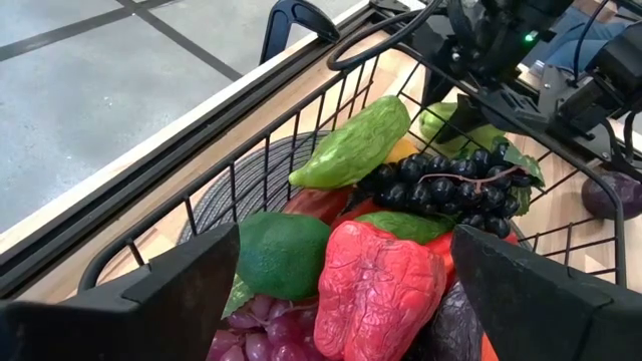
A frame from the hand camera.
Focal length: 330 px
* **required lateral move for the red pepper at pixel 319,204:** Left
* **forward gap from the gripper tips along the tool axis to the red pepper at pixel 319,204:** 13.2 centimetres
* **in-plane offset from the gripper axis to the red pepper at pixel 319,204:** Left: 1.3 centimetres; down: 4.4 centimetres
